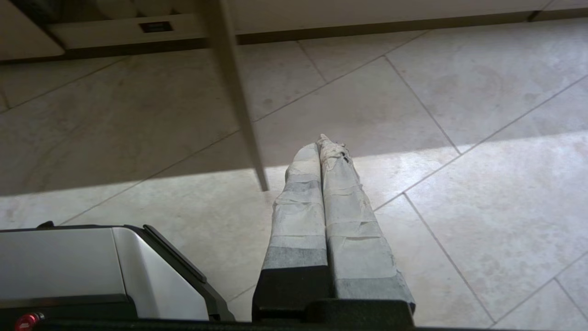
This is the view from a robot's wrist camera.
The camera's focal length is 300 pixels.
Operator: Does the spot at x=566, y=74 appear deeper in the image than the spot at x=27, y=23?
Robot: yes
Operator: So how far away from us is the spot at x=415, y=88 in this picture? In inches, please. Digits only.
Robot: 32.1
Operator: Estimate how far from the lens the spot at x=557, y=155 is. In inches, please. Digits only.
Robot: 30.9
